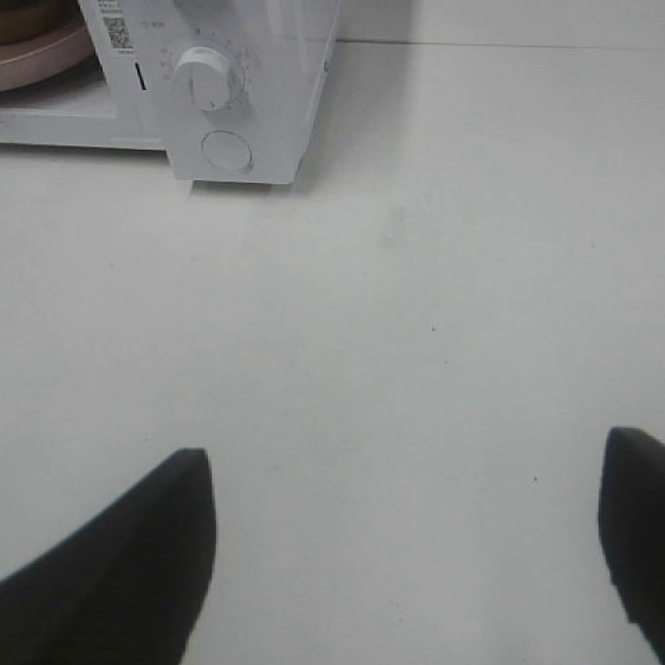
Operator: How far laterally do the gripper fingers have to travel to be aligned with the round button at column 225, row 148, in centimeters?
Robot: Left: 11.4 cm
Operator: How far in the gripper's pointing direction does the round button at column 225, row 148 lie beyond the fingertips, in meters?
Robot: Around 0.403 m
